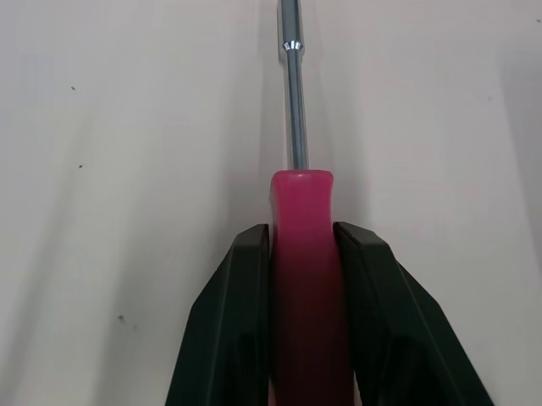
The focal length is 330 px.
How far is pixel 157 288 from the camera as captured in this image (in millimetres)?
95

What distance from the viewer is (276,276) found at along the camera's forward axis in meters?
0.084

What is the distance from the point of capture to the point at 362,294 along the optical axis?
69 millimetres

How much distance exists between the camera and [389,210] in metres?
0.103

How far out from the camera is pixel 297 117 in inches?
4.30

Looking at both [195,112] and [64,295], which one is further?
[195,112]

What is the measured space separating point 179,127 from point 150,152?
0.044ft

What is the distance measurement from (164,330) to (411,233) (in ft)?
0.250

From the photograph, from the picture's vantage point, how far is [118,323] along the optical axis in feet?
0.299

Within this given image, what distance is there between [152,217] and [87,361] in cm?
4.2

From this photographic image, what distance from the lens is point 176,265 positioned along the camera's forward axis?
97 mm

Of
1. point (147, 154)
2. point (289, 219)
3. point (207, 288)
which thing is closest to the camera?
point (207, 288)

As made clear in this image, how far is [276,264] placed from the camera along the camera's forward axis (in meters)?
0.085

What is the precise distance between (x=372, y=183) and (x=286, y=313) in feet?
0.170

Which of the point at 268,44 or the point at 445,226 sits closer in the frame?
the point at 445,226

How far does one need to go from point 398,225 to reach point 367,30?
0.085 m

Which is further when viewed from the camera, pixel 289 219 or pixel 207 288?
pixel 289 219

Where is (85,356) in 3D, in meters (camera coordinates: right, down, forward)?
(-0.051, 0.041, 0.088)

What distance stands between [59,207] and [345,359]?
0.095 meters

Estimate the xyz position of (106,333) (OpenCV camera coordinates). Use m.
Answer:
(-0.046, 0.036, 0.090)

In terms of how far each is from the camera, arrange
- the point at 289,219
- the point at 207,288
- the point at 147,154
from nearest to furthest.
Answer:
the point at 207,288, the point at 289,219, the point at 147,154

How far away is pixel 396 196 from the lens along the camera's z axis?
0.347 feet

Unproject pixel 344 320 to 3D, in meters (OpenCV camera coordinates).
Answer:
(0.017, 0.028, 0.078)
